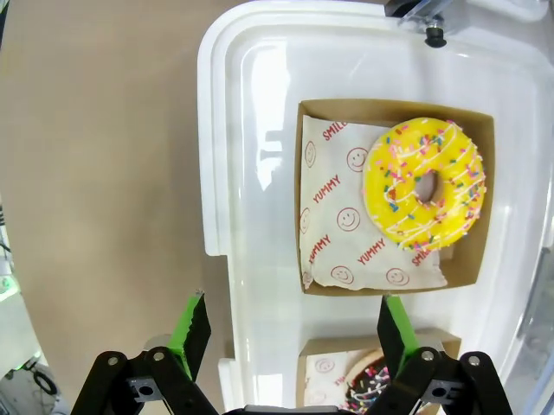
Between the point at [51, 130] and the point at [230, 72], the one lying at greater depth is the point at [51, 130].
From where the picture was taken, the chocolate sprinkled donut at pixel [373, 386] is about twenty-three centimetres away.
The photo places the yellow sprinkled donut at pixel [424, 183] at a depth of twenty centimetres.
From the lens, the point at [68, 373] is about thirty centimetres away.
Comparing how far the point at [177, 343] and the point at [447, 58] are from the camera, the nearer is the point at [177, 343].
